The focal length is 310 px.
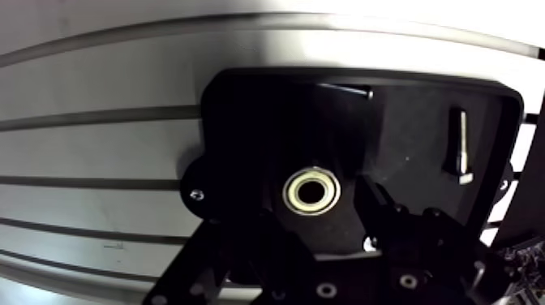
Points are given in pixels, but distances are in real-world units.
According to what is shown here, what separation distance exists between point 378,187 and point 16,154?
260 mm

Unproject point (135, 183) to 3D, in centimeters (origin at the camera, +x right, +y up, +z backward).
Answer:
(-8.6, -1.9, -20.3)

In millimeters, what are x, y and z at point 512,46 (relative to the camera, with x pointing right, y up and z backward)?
(170, 74, -150)

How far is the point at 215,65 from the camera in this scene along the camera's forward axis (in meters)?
0.162

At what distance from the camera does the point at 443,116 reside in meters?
0.168

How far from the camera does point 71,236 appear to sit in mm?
229

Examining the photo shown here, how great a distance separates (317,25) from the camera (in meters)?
0.155

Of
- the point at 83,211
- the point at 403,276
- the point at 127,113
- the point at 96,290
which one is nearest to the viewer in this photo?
the point at 403,276

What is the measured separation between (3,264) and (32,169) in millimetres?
189

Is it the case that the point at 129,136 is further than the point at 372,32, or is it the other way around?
the point at 129,136

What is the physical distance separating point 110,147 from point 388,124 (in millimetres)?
174

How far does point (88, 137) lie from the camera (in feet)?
0.605

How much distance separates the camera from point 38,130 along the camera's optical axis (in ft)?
0.600

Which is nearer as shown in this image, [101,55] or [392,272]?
[392,272]

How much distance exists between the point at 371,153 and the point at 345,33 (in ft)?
0.239

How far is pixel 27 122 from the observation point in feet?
0.603

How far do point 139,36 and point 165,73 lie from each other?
0.090 feet

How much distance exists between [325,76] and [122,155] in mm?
135

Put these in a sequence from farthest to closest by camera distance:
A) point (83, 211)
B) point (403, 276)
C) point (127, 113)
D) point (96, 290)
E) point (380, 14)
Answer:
point (96, 290) > point (83, 211) > point (127, 113) > point (380, 14) > point (403, 276)

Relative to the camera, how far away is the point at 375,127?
0.173 meters

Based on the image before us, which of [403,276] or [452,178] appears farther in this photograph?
[452,178]

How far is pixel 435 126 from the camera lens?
0.171 m

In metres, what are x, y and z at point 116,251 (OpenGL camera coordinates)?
(-0.121, -0.081, -0.233)
